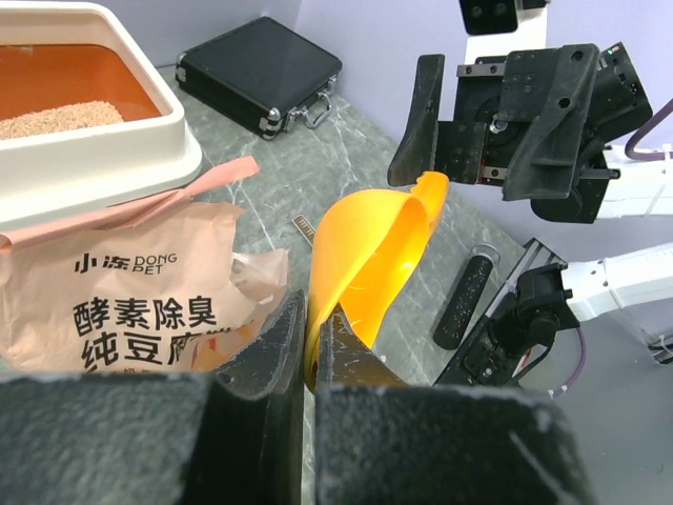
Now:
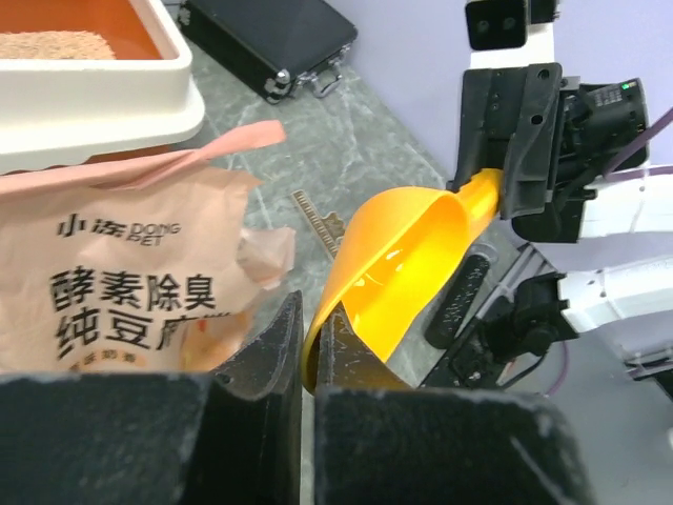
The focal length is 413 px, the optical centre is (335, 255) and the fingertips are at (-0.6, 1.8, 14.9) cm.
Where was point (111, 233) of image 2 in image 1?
[119, 266]
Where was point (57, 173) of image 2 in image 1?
[68, 220]
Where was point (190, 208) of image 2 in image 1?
[184, 239]
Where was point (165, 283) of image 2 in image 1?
[169, 305]
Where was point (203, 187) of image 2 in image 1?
[193, 220]
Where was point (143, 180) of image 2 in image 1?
[138, 219]
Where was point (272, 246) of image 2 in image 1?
[270, 267]
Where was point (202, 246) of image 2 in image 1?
[199, 271]
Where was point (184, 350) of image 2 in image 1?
[196, 366]
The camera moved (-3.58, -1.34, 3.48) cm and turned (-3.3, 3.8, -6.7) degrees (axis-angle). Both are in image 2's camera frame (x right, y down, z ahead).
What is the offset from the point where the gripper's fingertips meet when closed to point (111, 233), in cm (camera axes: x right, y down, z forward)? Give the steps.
Same point in image 1: (119, 266)
Lens distortion: small
Without the rotation = (119, 266) rotated by (3.3, -3.8, 6.7) degrees = (84, 214)
Shift in x = 84 - 111 = -27 px
Pixels from centre = 84 - 335 = -251 px
Depth = (focal length * move right - pixels from centre * move ahead) / shift = (413 * (-3.58) - (-251) * 3.48) / (-27) = (-1478.54 - (-873.48)) / (-27) = -605.06 / (-27) = 22.4 cm
Right of the camera = (x - centre x) * depth / focal length = (111 - 335) * 22.4 / 413 = -12.1 cm
Down from the camera = (y - centre y) * depth / focal length = (233 - 255) * 22.4 / 413 = -1.2 cm
From the fingertips = (right, down, depth) - fingertips = (-12.1, -1.2, 22.4) - (-0.6, 1.8, 14.9) = (-11.5, -3.0, 7.5) cm
Between the fingers? no
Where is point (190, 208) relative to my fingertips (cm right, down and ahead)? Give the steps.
Same point in image 1: (184, 239)
Lens distortion: small
Without the rotation = (184, 239) rotated by (3.3, -3.8, 6.7) degrees = (156, 195)
Shift in x = 156 - 190 = -34 px
Pixels from centre = 156 - 335 = -179 px
Depth = (focal length * move right - pixels from centre * move ahead) / shift = (413 * (-3.58) - (-179) * 3.48) / (-34) = (-1478.54 - (-622.92)) / (-34) = -855.62 / (-34) = 25.2 cm
Right of the camera = (x - centre x) * depth / focal length = (190 - 335) * 25.2 / 413 = -8.8 cm
Down from the camera = (y - centre y) * depth / focal length = (208 - 255) * 25.2 / 413 = -2.9 cm
From the fingertips = (right, down, depth) - fingertips = (-8.8, -2.9, 25.2) - (-0.6, 1.8, 14.9) = (-8.2, -4.7, 10.3) cm
Between the fingers? no
